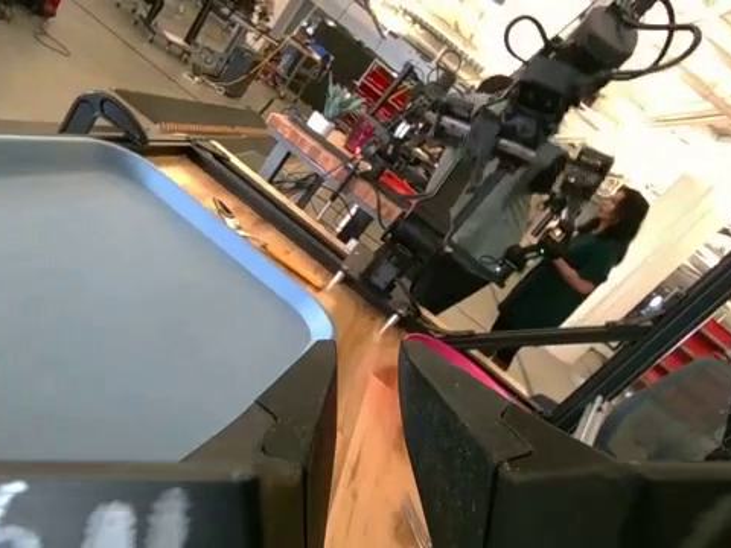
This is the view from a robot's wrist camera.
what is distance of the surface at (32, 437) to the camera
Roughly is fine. approx. 10 in
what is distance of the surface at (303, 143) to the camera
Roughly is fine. approx. 72 in
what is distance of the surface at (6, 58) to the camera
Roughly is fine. approx. 104 in
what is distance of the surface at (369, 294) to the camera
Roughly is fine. approx. 31 in
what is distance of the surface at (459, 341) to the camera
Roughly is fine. approx. 32 in
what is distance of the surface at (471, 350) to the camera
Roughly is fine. approx. 34 in
